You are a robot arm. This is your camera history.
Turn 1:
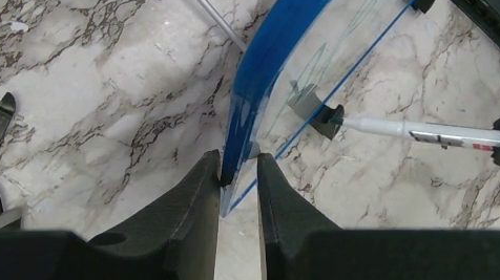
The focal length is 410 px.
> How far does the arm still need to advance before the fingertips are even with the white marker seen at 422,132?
3.7 cm
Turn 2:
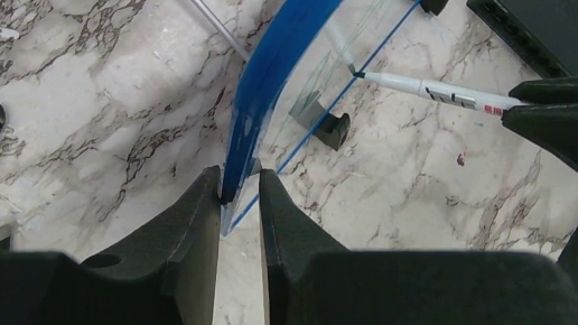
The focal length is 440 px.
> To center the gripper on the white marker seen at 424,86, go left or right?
Right
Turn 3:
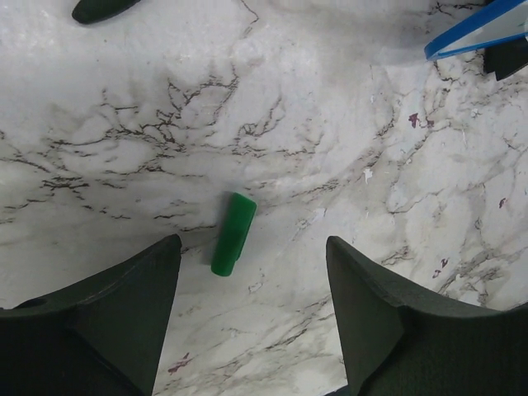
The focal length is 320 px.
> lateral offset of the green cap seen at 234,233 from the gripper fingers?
Left 0.9 cm
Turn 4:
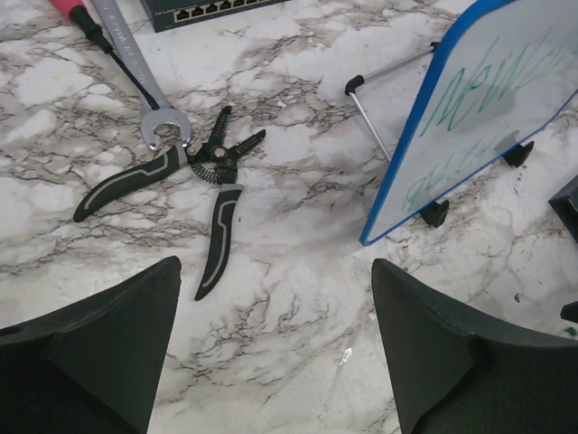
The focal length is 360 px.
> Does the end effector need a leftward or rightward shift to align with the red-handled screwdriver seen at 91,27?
Left
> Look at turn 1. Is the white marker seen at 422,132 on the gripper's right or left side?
Right
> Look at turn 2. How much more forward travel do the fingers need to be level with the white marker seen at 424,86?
7.8 cm
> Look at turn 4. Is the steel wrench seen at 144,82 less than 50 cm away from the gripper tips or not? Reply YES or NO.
YES
